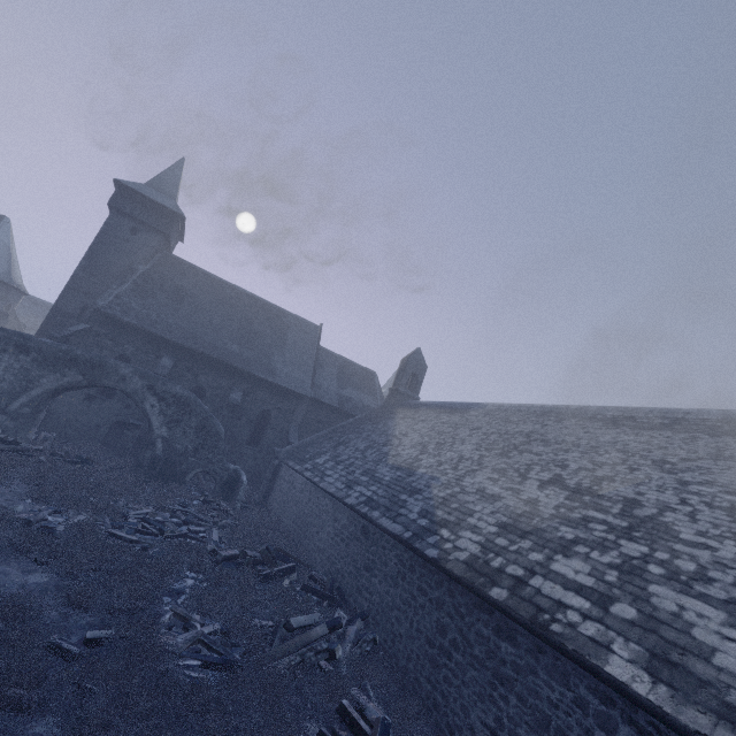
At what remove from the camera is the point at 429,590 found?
839 centimetres

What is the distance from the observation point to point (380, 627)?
9266mm

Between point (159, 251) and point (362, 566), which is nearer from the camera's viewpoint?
point (362, 566)

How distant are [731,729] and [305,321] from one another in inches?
1128

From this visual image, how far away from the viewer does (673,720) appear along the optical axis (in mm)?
4273

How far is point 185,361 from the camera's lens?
878 inches

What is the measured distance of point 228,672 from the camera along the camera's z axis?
643 cm

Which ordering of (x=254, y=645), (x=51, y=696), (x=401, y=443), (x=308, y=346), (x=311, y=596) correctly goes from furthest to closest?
(x=308, y=346) → (x=401, y=443) → (x=311, y=596) → (x=254, y=645) → (x=51, y=696)

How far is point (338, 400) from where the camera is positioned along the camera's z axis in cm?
2705

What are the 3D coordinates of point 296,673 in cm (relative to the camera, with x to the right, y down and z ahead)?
(-132, 559, 674)

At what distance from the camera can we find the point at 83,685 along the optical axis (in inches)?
198

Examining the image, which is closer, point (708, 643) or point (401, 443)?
point (708, 643)

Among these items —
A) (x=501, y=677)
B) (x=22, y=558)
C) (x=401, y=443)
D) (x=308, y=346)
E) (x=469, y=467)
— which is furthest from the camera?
(x=308, y=346)

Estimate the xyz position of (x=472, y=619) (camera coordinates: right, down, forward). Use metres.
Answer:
(2.03, 4.91, 7.20)

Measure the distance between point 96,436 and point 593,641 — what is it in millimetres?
23326

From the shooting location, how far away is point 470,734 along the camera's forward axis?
20.8ft

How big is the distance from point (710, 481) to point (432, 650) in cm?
703

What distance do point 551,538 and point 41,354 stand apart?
806 inches

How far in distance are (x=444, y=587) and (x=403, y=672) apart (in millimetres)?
2083

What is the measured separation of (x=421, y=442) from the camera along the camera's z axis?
1623 centimetres

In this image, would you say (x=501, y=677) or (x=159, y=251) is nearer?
(x=501, y=677)

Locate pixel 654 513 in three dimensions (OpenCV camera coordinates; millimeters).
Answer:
(5918, 3000, 7590)

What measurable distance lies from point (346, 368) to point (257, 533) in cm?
1733
